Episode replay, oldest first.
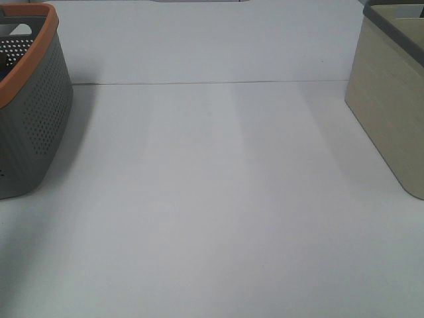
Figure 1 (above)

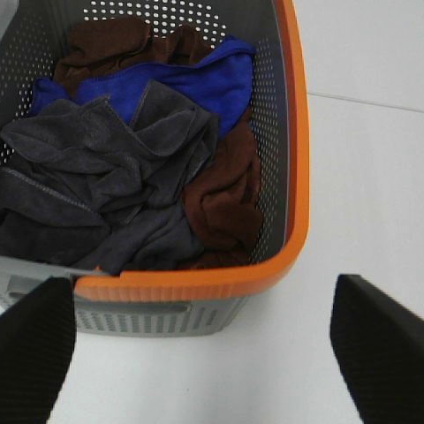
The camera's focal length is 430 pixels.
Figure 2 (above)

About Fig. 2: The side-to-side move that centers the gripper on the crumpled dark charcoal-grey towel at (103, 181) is 8.6 centimetres to the left.
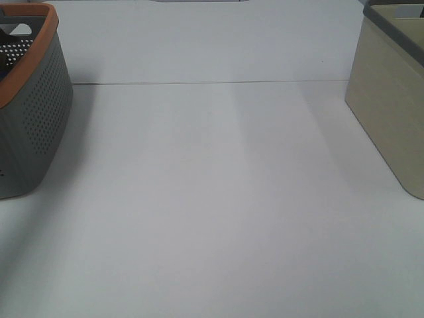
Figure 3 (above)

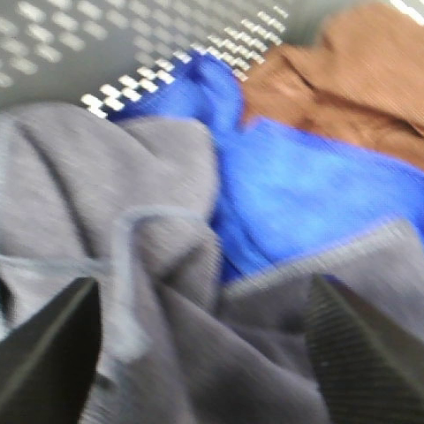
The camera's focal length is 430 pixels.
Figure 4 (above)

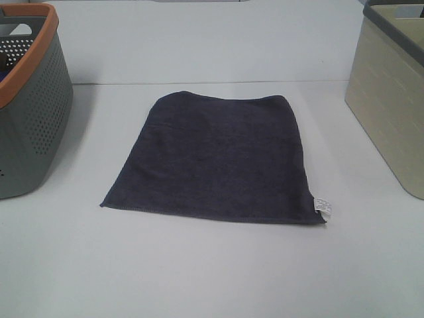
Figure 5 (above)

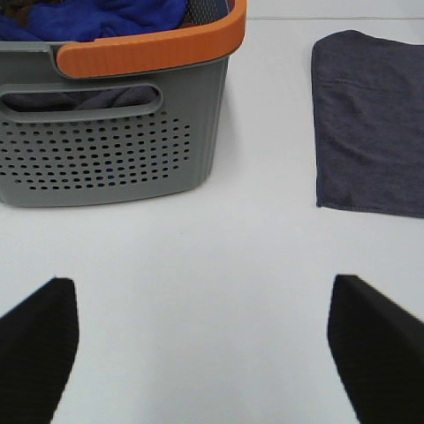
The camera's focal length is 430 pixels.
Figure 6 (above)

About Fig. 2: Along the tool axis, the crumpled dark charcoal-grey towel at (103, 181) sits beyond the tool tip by 27.4 centimetres.
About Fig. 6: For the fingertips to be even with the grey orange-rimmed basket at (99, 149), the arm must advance 26.2 centimetres.
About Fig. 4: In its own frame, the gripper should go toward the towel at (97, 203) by 4.2 centimetres to the left and 0.5 centimetres up.
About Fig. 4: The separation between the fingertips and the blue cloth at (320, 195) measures 11.3 centimetres.
